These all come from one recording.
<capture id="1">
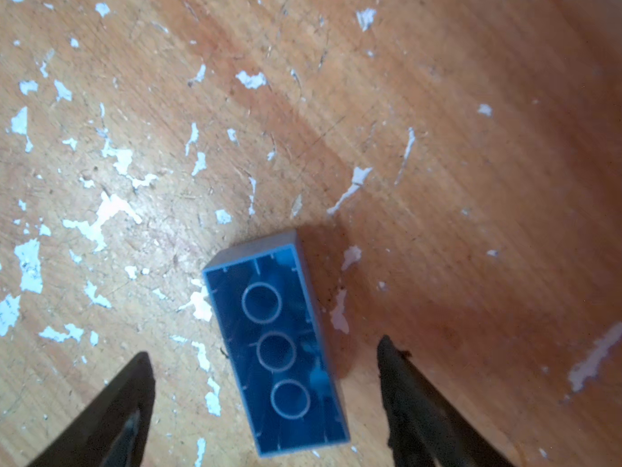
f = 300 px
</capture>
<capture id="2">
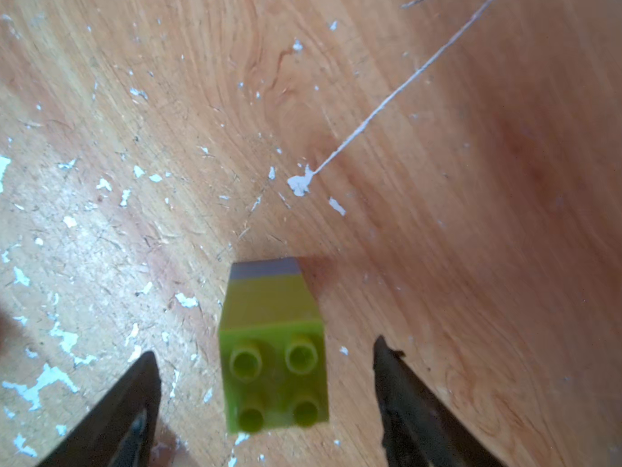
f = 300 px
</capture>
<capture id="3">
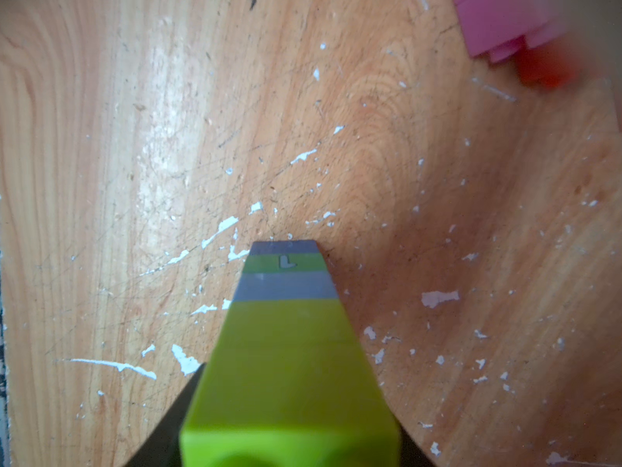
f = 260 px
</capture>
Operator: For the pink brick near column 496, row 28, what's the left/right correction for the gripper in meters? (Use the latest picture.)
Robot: Looks like 0.08 m right.
